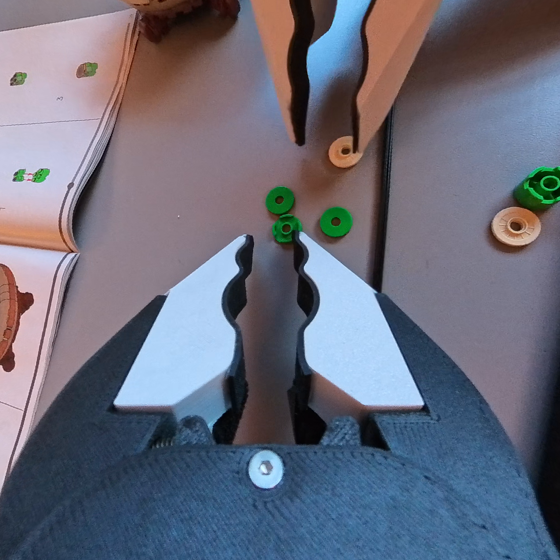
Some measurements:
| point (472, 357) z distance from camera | 128 mm |
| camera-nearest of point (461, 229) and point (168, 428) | point (168, 428) |
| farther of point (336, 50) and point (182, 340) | point (336, 50) |
